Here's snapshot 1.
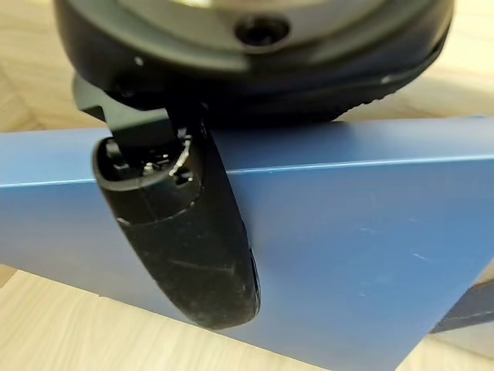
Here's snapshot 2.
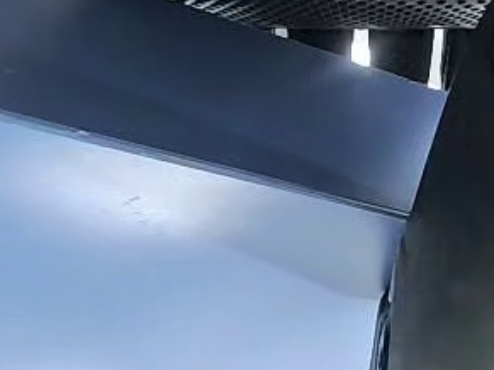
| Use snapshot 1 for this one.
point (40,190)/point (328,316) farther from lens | point (328,316) |
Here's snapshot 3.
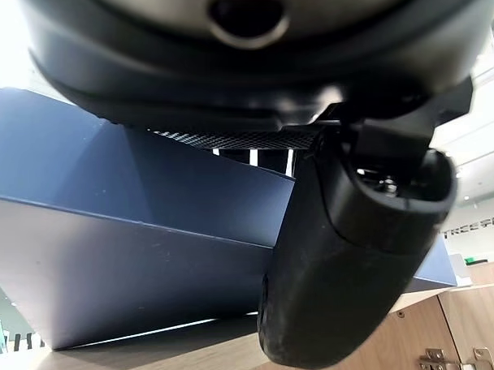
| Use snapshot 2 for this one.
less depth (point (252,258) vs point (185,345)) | point (252,258) |
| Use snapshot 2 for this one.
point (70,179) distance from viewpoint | 9.5 centimeters |
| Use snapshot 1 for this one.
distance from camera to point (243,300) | 8.4 centimeters |
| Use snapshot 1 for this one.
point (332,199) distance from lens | 8.5 centimeters |
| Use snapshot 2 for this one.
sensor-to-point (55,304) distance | 12.4 centimeters |
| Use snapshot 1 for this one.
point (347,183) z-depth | 8.1 centimeters |
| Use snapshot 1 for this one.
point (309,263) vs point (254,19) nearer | point (254,19) |
